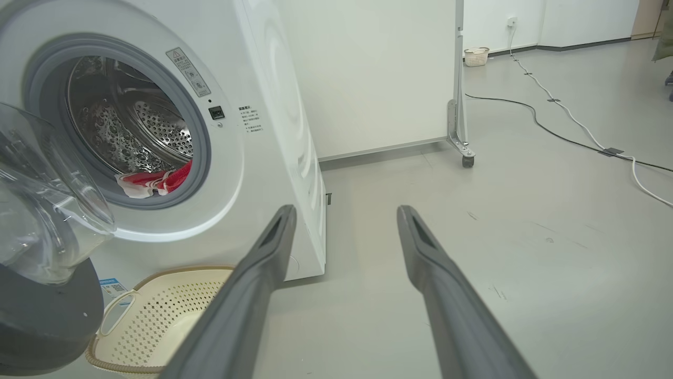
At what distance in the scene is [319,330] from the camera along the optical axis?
22.03 inches

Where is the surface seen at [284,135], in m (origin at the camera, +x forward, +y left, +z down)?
(0.493, 0.099, -0.143)

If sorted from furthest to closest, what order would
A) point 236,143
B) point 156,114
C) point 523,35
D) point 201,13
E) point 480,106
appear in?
1. point 523,35
2. point 480,106
3. point 156,114
4. point 236,143
5. point 201,13

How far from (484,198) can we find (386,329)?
552 mm

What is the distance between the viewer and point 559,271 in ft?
1.826

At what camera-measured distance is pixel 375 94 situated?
97.9 cm

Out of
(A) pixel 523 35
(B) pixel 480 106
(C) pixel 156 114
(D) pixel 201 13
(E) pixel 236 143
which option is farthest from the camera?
(A) pixel 523 35

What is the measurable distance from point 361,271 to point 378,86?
27.37 inches

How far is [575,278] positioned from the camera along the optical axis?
21.03 inches

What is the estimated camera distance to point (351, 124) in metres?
1.036

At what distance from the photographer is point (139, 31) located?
1.223ft

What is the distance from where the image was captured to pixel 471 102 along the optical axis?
64.91 inches

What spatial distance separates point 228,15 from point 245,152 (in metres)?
0.206

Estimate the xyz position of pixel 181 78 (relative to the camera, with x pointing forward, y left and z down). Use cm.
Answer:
(41.4, 25.2, -21.5)

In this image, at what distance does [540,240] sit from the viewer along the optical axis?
63.9 cm

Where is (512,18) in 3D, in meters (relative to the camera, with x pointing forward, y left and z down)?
(2.412, -1.734, -1.874)

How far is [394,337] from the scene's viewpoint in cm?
51.3

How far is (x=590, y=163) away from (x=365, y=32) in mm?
899

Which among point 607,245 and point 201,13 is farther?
point 607,245

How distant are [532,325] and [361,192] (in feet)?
2.167

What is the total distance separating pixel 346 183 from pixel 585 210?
30.31 inches

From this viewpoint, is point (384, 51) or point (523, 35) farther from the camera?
point (523, 35)
